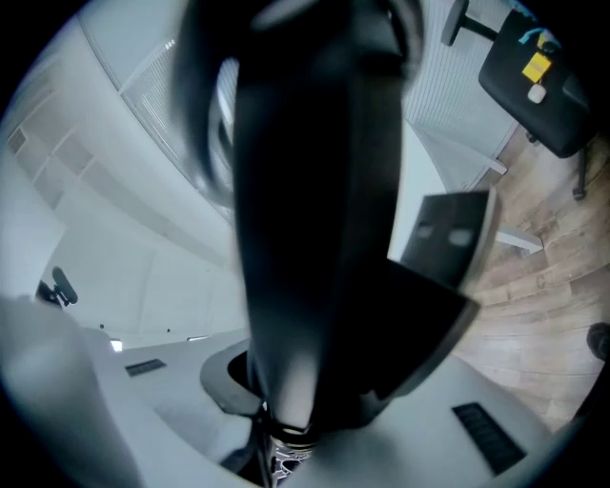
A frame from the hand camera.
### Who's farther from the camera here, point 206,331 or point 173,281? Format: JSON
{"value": "point 206,331"}

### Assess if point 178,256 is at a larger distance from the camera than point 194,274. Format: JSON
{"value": false}

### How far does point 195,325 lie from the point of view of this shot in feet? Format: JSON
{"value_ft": 6.8}

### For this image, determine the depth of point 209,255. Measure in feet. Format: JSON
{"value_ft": 7.9}

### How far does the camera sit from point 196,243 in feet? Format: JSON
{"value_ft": 6.7}

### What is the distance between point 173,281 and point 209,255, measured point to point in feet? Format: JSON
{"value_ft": 2.6}

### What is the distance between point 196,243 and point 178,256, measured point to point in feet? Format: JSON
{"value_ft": 1.2}

